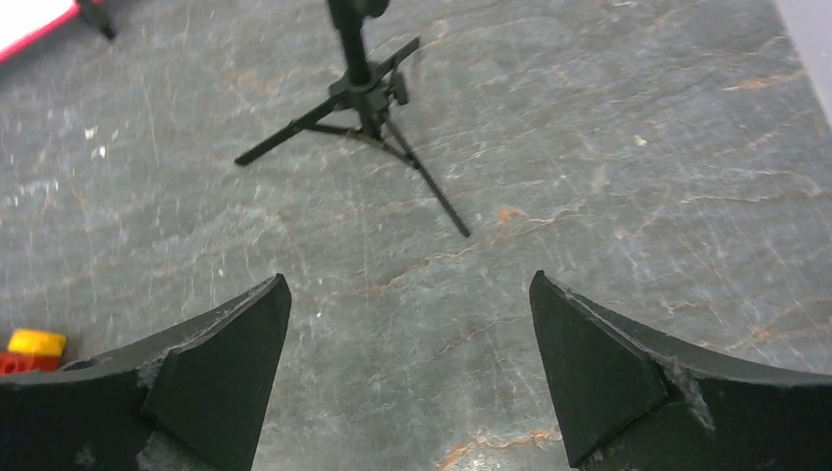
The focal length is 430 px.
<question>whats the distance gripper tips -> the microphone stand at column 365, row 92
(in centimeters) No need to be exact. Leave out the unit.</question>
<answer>16</answer>
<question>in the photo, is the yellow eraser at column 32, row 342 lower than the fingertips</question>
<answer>yes</answer>
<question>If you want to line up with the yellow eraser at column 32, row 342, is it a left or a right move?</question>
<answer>left</answer>
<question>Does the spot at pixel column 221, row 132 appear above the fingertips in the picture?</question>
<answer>yes</answer>
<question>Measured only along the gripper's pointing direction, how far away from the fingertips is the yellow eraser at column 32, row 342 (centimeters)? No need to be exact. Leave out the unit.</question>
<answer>3</answer>
